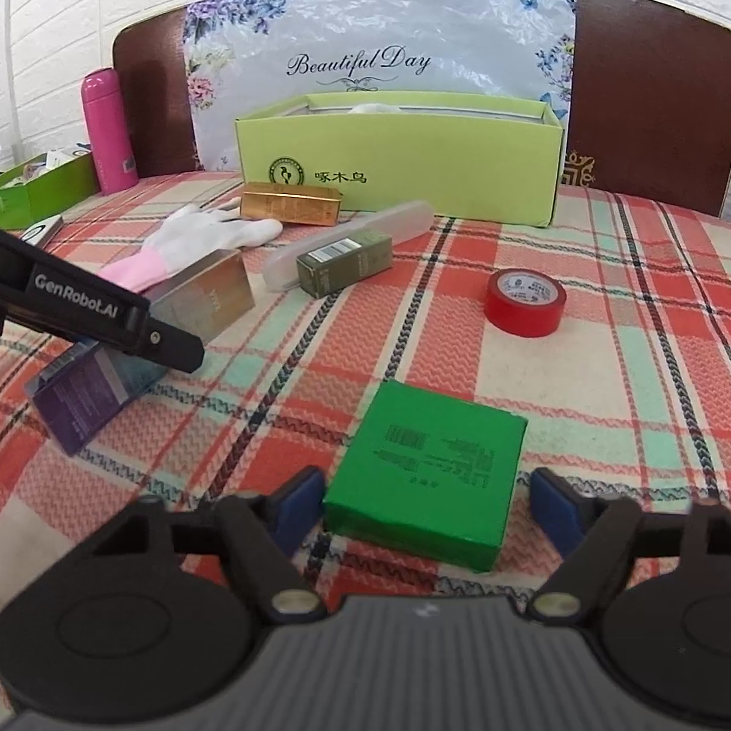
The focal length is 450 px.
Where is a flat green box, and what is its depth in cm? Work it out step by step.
Position in the image: (430, 472)
Edge pixels: (345, 451), (511, 496)
Size in pixels = sqrt((511 - 345)**2 + (496 - 451)**2) = 172 px
Physical size ~ 5.4 cm
Depth = focal length * physical size / size in pixels = 450 * 5.4 / 172 = 14.1 cm
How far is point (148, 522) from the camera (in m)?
0.07
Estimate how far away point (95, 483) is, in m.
0.15
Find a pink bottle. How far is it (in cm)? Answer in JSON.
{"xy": [107, 133], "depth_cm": 45.0}
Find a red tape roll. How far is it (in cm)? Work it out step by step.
Position in the image: (525, 302)
Edge pixels: (486, 295), (563, 310)
Size in pixels = sqrt((563 - 486)**2 + (310 - 295)**2) = 78 px
Physical size ~ 4.4 cm
Depth = focal length * physical size / size in pixels = 450 * 4.4 / 78 = 25.4 cm
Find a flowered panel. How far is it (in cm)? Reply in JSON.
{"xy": [364, 60], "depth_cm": 41.6}
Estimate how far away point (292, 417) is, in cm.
19.2
